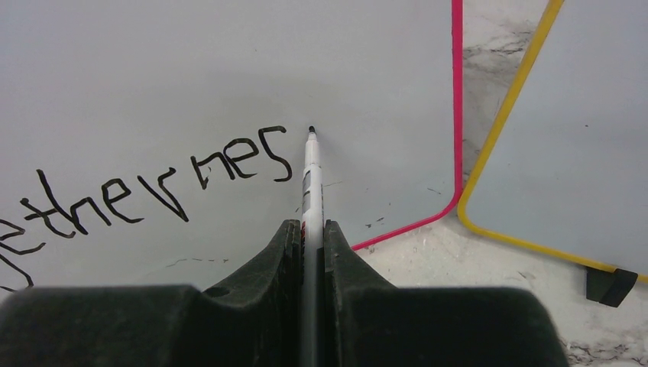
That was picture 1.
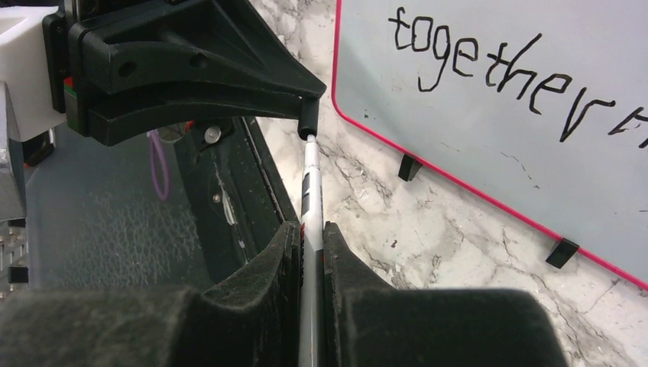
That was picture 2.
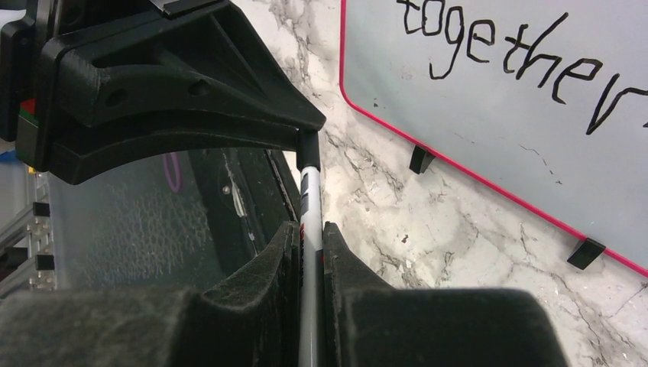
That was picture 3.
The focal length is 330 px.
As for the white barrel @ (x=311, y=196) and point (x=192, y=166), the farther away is point (x=192, y=166).
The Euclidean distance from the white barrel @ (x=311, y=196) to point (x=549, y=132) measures 193 mm.
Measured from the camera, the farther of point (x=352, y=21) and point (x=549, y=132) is point (x=352, y=21).
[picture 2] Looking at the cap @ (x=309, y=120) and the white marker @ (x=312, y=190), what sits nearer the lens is the white marker.
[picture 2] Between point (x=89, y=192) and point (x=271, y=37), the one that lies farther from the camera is point (x=89, y=192).
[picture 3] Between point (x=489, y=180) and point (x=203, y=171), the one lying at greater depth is point (x=203, y=171).
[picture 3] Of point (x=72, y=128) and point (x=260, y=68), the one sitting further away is point (x=260, y=68).
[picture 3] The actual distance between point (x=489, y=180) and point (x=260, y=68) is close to 228 mm.
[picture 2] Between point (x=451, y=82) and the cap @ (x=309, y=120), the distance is 154 mm.
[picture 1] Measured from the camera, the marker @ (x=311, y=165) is 170 mm away.
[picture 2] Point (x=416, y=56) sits 290 mm from the camera.
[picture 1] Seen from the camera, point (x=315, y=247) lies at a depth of 125 mm.
